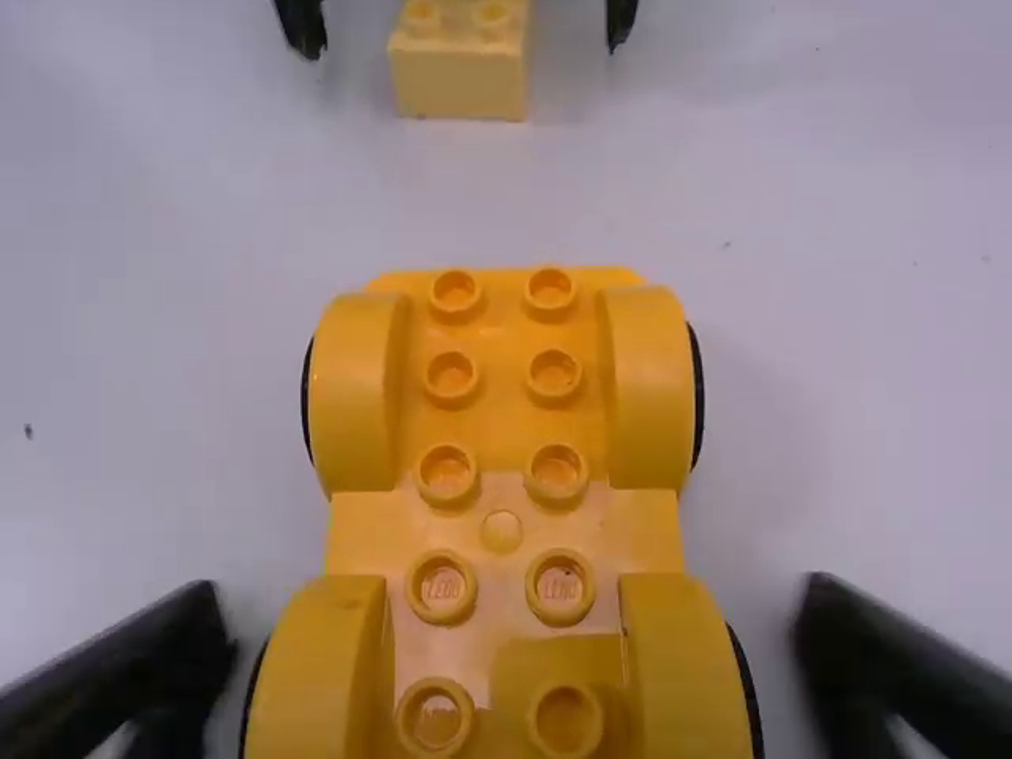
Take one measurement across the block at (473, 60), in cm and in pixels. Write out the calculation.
Physical size ≈ 3.3 cm
Endpoints: (389, 60), (527, 60)
Size in the image = 527 − 389 = 138 px
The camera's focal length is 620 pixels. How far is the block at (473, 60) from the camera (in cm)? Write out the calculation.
Depth = focal length × physical size / size in the image = 620 × 3.3 / 138 = 14.8 cm
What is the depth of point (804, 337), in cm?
12.4
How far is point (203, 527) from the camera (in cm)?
11.1
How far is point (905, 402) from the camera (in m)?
0.117
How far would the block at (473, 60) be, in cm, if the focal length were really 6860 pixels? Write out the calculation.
Depth = focal length × physical size / size in the image = 6860 × 3.3 / 138 = 164.0 cm
